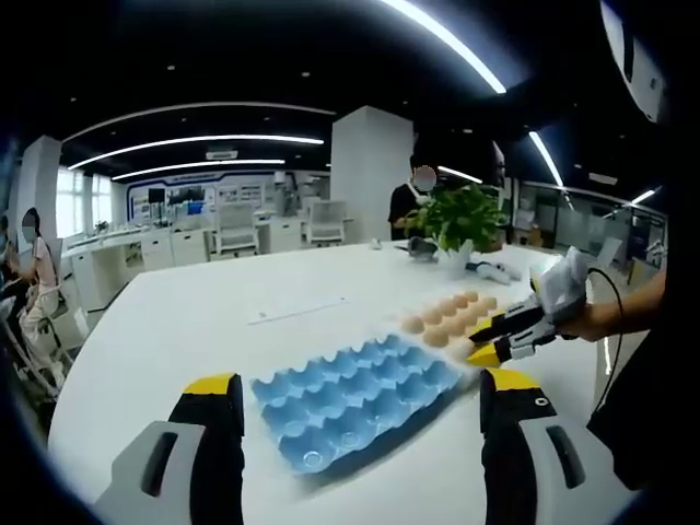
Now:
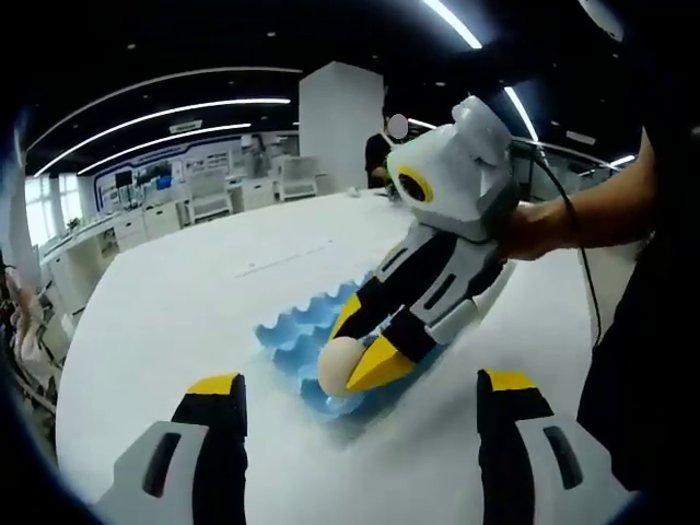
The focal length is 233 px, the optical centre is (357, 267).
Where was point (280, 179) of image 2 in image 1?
[308, 221]
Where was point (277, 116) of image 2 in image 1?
[310, 156]
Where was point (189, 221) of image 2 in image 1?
[216, 250]
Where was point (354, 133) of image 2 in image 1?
[383, 178]
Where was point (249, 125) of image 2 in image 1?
[283, 162]
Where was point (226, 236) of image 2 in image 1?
[245, 279]
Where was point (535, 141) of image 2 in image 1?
[559, 186]
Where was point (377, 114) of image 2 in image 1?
[406, 162]
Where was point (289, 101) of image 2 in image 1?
[322, 142]
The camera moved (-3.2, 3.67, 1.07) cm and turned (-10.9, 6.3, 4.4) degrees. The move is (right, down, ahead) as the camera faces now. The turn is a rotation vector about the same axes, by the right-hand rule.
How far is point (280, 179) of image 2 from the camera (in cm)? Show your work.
Same point in image 1: (308, 221)
Lens distortion: too large to triangulate
Depth: about 257.5 cm
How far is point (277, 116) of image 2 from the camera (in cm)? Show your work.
Same point in image 1: (310, 156)
Lens distortion: too large to triangulate
Depth: about 503.1 cm
